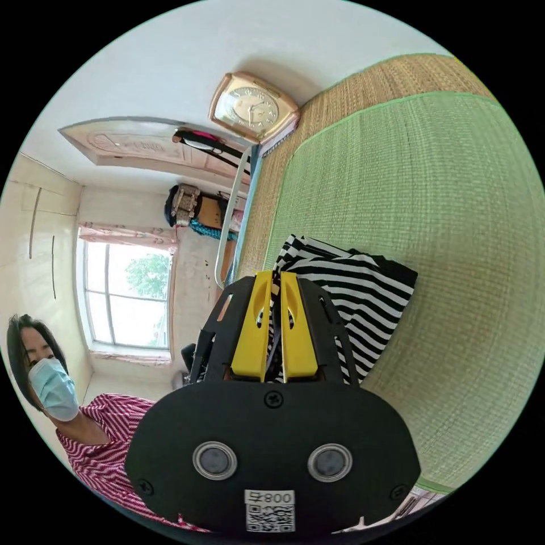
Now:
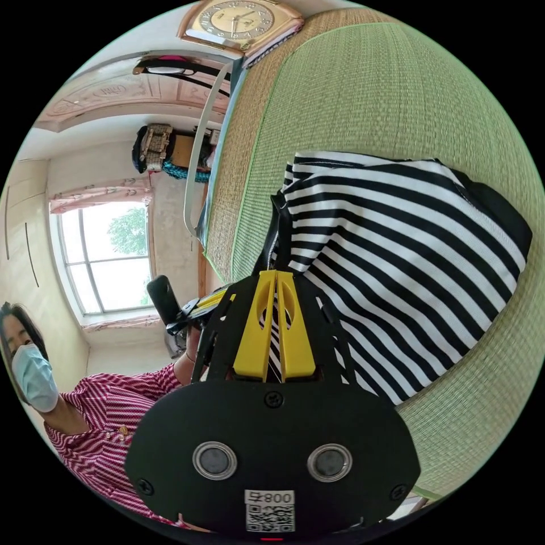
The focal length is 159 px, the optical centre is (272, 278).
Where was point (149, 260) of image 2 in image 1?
[167, 304]
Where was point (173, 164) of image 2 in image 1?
[199, 223]
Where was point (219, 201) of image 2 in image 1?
[245, 265]
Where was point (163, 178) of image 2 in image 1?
[188, 232]
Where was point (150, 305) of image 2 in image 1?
[161, 347]
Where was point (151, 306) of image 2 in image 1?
[163, 348]
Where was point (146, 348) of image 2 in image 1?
[151, 387]
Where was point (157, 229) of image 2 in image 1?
[179, 277]
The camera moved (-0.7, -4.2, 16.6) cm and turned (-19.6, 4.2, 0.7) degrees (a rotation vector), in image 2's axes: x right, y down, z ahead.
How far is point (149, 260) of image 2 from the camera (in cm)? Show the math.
Same point in image 1: (167, 304)
Lens distortion: too large to triangulate
Estimated depth ≈ 206.5 cm
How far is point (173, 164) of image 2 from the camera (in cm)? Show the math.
Same point in image 1: (199, 223)
Lens distortion: too large to triangulate
Estimated depth ≈ 118.0 cm
